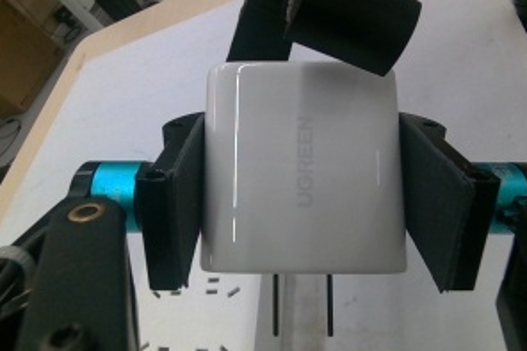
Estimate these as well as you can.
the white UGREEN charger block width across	0.047 m.
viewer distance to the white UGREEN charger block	0.090 m.
